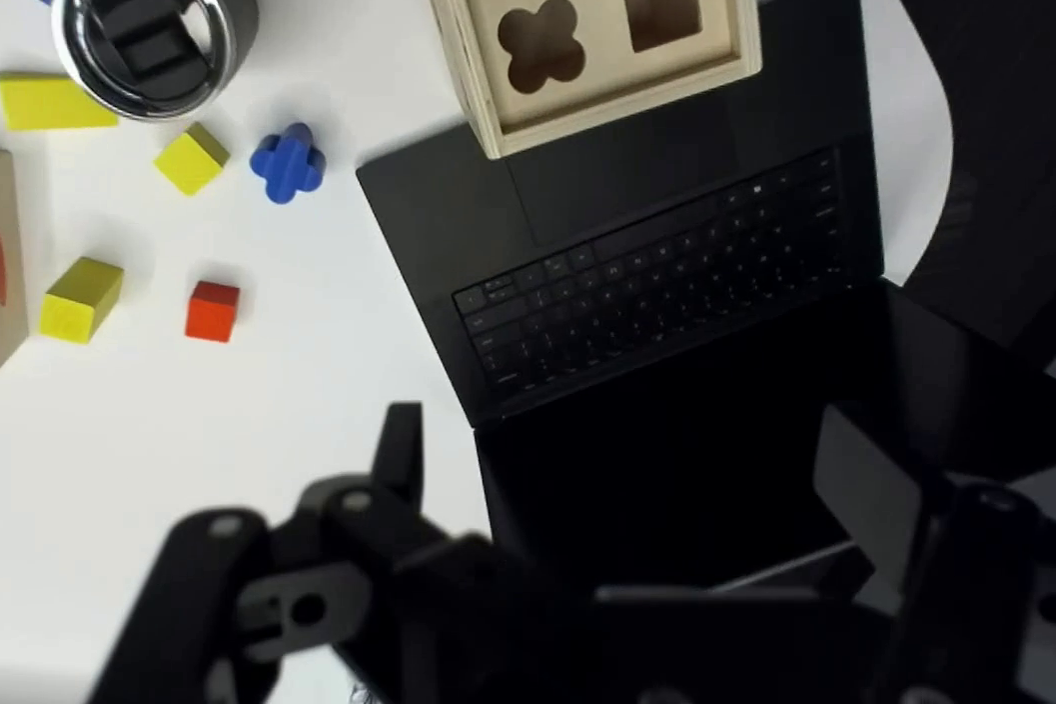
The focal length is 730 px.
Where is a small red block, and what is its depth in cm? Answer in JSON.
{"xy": [212, 311], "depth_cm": 49.6}
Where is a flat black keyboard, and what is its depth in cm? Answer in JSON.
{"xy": [649, 278], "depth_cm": 54.7}
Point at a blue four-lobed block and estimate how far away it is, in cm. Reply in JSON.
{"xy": [288, 164], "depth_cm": 43.3}
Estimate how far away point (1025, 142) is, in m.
1.492
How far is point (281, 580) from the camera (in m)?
0.110
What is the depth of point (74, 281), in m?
0.471
